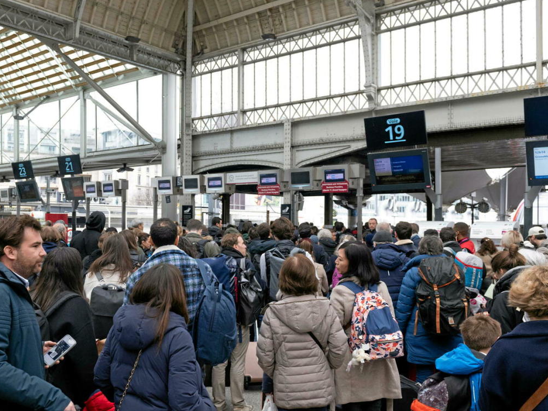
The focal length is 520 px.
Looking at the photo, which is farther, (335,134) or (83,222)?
(83,222)

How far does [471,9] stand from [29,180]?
20352 millimetres

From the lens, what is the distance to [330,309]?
3261 millimetres

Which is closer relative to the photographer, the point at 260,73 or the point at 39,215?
the point at 260,73

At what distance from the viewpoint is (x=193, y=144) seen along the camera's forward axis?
24.2 metres

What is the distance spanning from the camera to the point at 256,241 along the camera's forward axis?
6.23 m

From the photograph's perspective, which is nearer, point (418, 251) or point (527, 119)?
point (418, 251)

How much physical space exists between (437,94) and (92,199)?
3519 cm

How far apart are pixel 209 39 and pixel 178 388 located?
76.0ft

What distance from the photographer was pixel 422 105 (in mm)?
17703

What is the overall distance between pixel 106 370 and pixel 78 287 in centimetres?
74

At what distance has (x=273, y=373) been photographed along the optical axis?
128 inches

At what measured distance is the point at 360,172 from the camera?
1769cm

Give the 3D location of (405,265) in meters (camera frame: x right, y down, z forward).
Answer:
(1.16, 0.53, 4.67)

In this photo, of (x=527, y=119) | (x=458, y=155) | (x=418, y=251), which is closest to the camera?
(x=418, y=251)

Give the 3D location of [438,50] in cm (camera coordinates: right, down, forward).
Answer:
(560, -529, 1815)

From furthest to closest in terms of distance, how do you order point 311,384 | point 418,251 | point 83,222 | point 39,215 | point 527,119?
1. point 39,215
2. point 83,222
3. point 527,119
4. point 418,251
5. point 311,384

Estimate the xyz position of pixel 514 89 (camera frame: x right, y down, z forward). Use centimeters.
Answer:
(718, -346, 1596)

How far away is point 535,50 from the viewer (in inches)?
643

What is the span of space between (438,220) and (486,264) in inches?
235

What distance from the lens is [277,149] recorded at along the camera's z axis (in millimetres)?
21382

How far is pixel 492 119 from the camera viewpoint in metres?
16.5

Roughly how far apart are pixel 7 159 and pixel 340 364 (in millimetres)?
35349
